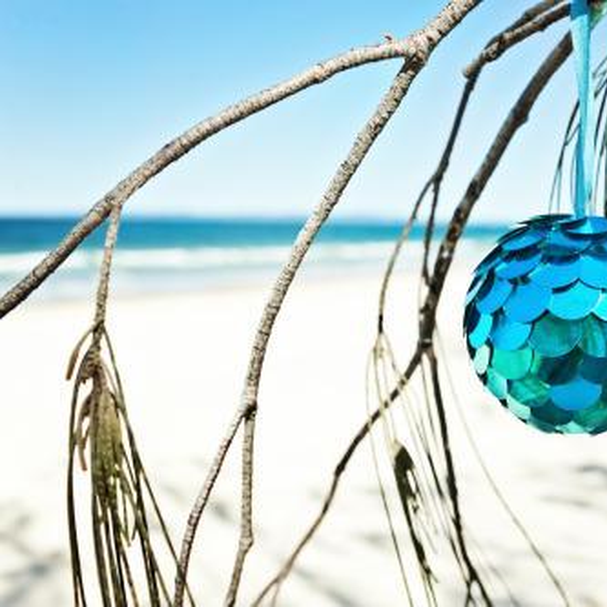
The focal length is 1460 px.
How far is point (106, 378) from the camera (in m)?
0.483
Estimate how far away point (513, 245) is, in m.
0.543
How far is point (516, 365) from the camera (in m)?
0.534
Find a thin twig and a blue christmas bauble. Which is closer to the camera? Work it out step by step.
Thin twig: pixel (436, 277), depth ~ 60.3 cm
Blue christmas bauble: pixel (575, 323), depth ~ 52.6 cm
Comparison: 52.6 < 60.3
Closer: blue christmas bauble
